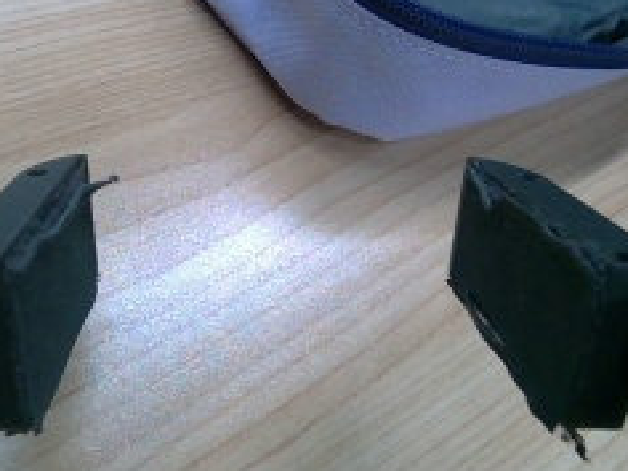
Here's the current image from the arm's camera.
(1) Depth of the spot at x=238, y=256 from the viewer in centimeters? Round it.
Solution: The camera is 14 centimetres from the spot at x=238, y=256.
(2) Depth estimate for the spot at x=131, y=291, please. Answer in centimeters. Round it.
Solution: About 12 centimetres.
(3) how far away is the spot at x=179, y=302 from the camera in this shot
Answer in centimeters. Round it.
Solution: Looks like 12 centimetres.
